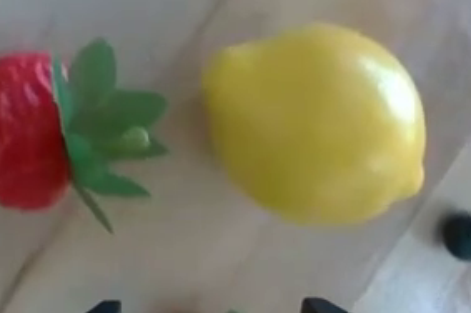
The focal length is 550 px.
What is the distance between the camera and the lemon?
[a] 108mm [b] 26mm [c] 53mm [d] 13mm
a
How wide is the lemon, so I know how far to open the claw?
[a] 23mm [b] 44mm
b
